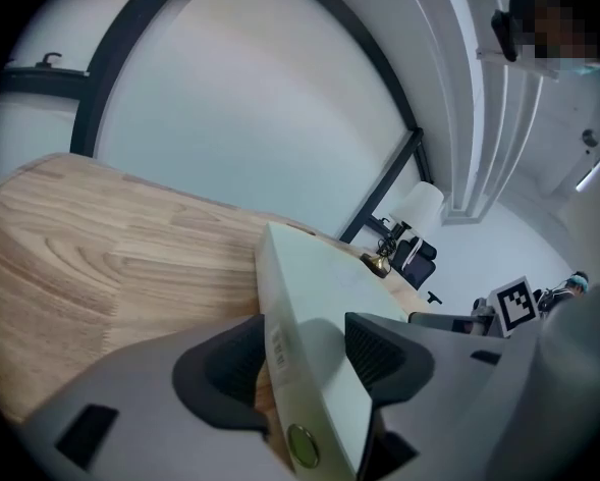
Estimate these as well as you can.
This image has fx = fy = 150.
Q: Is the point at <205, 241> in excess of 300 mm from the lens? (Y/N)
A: N
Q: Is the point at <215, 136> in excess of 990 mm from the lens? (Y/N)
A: N
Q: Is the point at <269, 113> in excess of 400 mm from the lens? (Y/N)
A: Y
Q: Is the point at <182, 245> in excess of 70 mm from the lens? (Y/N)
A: Y
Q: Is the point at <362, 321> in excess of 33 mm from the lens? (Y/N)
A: Y
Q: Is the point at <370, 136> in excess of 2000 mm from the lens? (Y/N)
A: N
